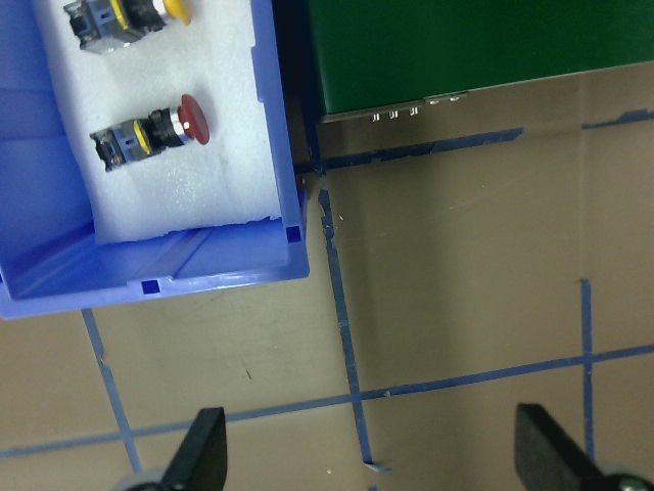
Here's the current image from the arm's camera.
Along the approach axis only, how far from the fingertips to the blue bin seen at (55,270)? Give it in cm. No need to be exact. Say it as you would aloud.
Nineteen centimetres
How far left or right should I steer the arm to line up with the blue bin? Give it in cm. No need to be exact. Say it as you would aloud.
Twenty-one centimetres to the left
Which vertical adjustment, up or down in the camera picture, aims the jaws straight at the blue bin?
Up
